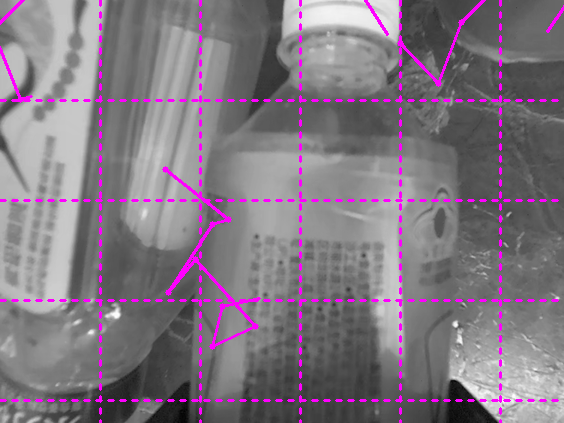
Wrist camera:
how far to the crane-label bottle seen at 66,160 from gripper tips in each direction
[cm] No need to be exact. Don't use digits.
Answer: five centimetres left, seven centimetres up, zero centimetres forward
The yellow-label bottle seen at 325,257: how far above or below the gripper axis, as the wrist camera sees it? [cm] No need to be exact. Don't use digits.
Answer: six centimetres up
